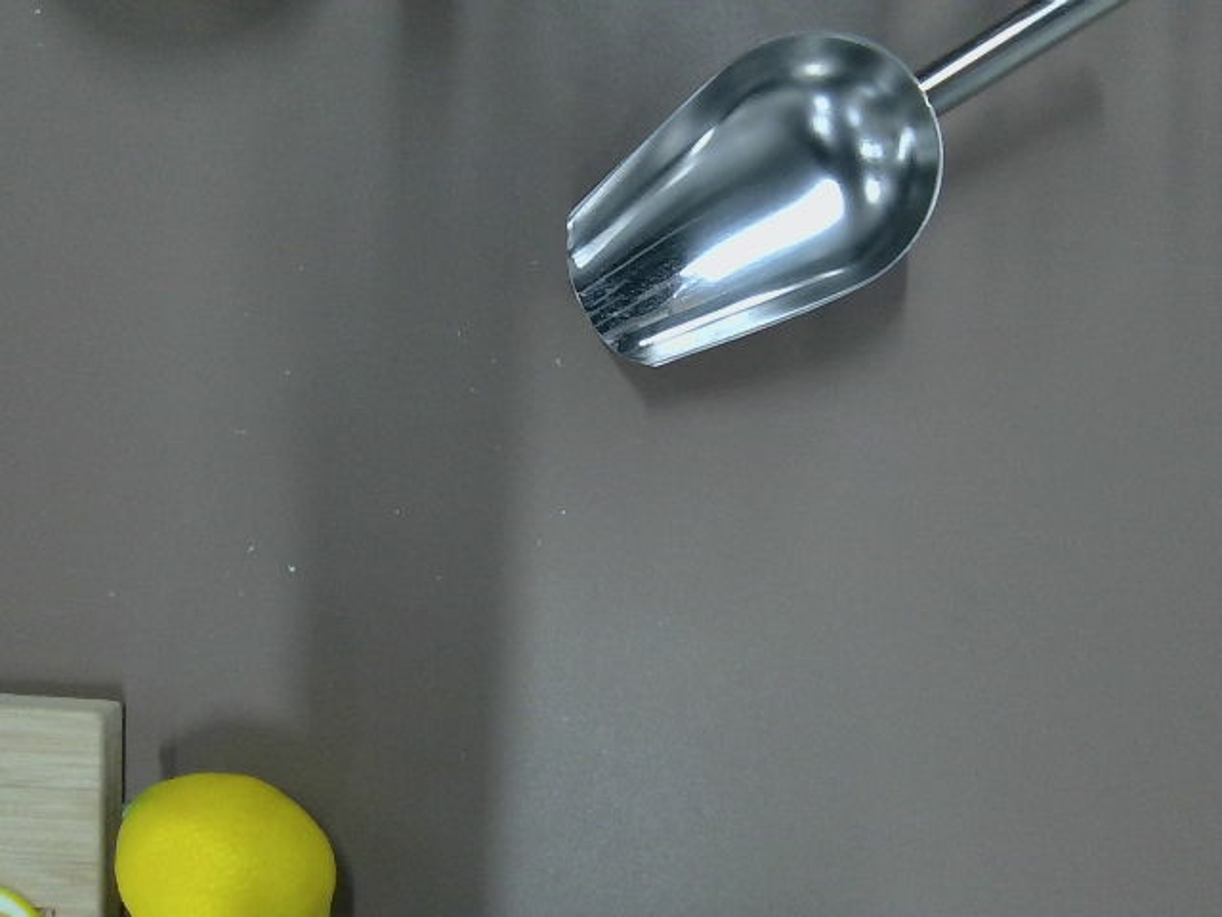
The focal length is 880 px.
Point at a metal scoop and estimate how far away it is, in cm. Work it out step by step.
Position in the image: (764, 191)
Edges: (768, 45), (916, 242)
Apparent size = √((916 − 768)² + (242 − 45)²) = 246 px
True size ≈ 9.4 cm
Depth = focal length × true size ÷ apparent size = 880 × 9.4 ÷ 246 = 33.6 cm
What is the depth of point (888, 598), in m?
0.37
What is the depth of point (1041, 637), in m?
0.37
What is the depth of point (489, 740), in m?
0.38
